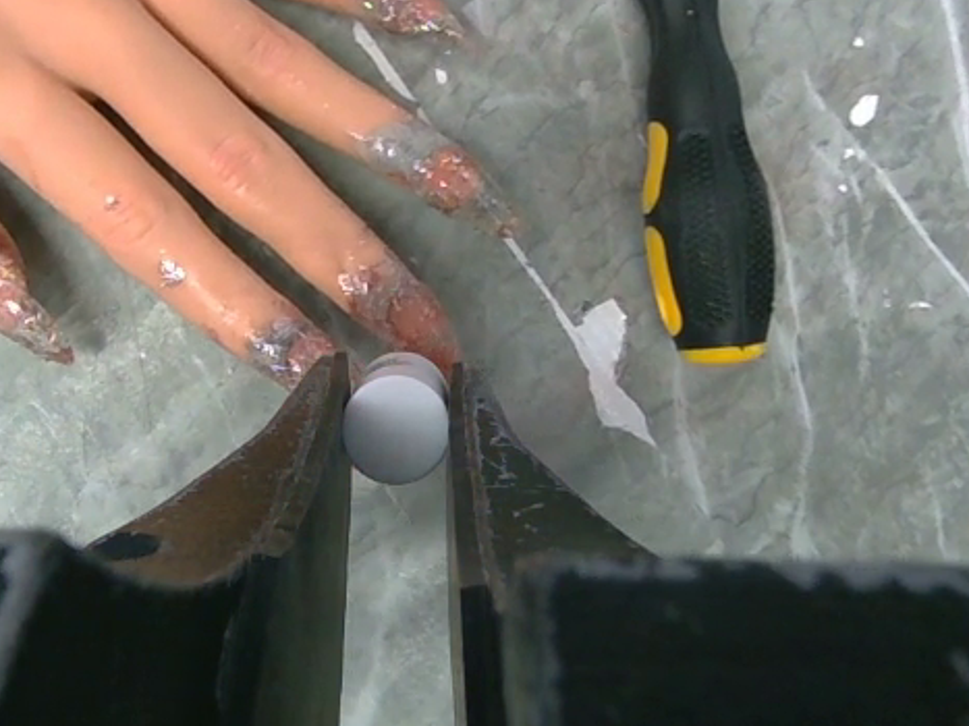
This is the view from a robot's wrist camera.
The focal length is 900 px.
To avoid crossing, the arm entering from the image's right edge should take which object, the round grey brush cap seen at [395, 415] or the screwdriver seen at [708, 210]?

The screwdriver.

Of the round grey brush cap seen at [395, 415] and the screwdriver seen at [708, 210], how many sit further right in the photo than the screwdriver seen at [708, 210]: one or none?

None.

